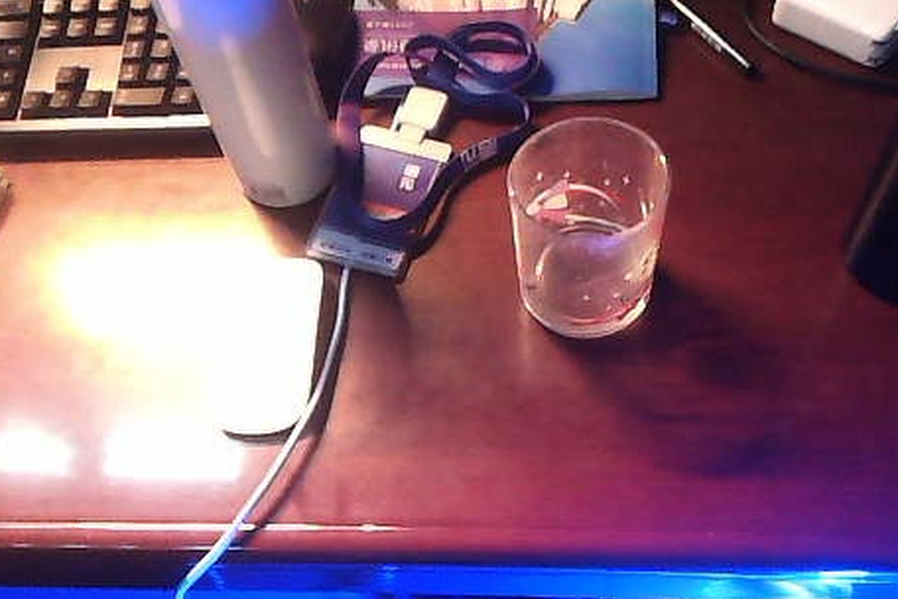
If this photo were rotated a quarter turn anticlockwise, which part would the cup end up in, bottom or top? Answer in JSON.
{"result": "top"}

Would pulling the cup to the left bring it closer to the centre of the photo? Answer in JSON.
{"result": "yes"}

